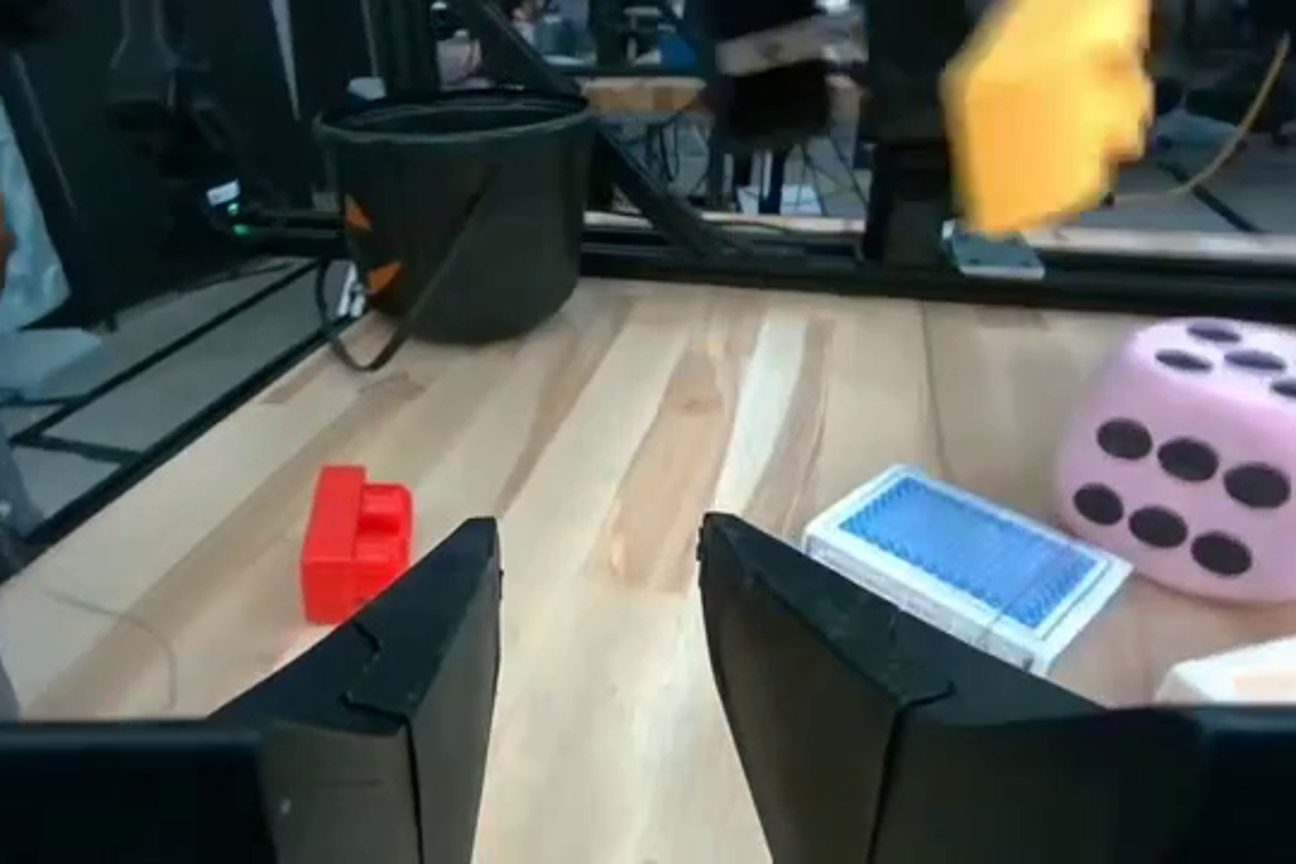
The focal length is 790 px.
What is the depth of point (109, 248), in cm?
270.4
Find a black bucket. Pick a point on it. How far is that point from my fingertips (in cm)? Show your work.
Where the fingertips would meet: at (613, 561), depth ≈ 10.9 cm
Black bucket: at (459, 166), depth ≈ 42.6 cm
Forward = object depth − fingertip depth = 42.6 − 10.9 = 31.7 cm
Right of the fingertips ≈ -5.3 cm
Down from the fingertips ≈ -16.0 cm
Straight-line distance = √(forward² + right² + down²) = √(31.7² + (-5.3)² + (-16.0)²) = 35.9 cm
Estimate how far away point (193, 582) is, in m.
0.32
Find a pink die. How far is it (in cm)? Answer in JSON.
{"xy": [1184, 454], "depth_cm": 26.3}
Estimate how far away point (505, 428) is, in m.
0.41
